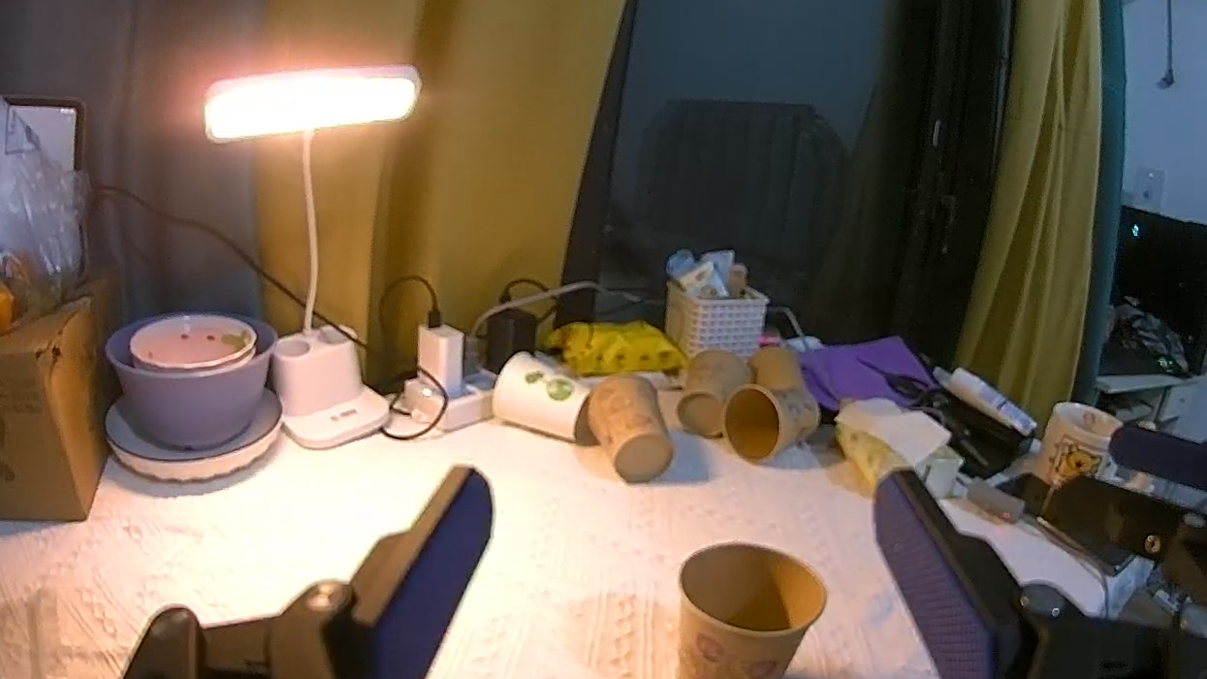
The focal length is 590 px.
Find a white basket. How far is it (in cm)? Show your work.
Pixel: (701, 324)
Opposite edges: (665, 318), (763, 327)
Apparent size = sqrt((763 - 665)^2 + (327 - 318)^2) = 98 px
Actual size ≈ 12.0 cm
Depth = focal length * actual size / apparent size = 590 * 12.0 / 98 = 72.2 cm
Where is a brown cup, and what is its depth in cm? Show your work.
Pixel: (717, 372)
Opposite edges: (687, 430), (731, 353)
Apparent size = sqrt((731 - 687)^2 + (430 - 353)^2) = 89 px
Actual size ≈ 9.6 cm
Depth = focal length * actual size / apparent size = 590 * 9.6 / 89 = 63.6 cm
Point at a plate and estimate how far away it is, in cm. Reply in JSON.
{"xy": [184, 341], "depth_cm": 39.3}
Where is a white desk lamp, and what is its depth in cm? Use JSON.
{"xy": [330, 407], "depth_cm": 48.1}
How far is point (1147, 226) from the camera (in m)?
1.46
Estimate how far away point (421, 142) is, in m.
0.51
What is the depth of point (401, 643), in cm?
7.2
